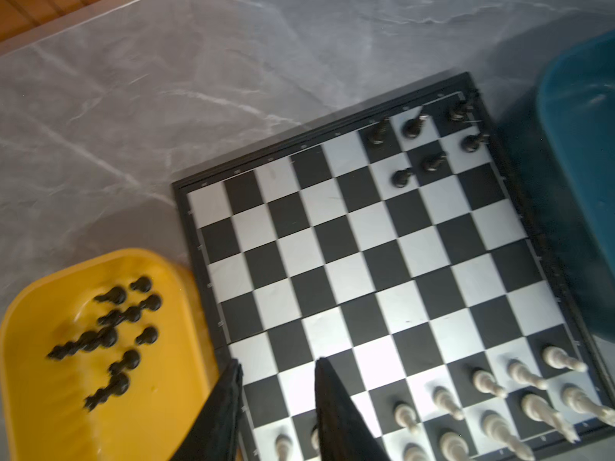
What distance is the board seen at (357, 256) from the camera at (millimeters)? Somewhere near 250 mm.
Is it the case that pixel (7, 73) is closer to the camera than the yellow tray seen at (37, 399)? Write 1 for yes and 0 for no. 0
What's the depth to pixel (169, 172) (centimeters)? Approximately 27.3 cm.
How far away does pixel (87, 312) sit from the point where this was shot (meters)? 0.249 m from the camera.
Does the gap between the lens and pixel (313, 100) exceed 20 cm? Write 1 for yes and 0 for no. 1
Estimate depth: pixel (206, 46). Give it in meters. It's 0.292 m away.
